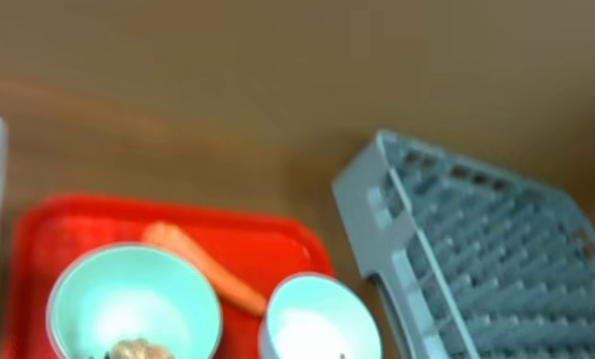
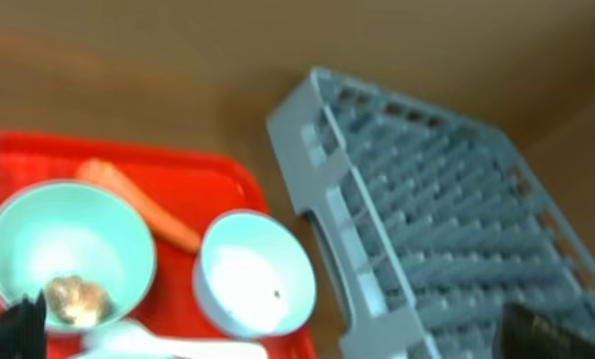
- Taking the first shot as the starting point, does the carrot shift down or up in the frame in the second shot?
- up
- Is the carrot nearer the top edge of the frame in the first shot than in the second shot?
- no
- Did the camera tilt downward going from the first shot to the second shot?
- yes
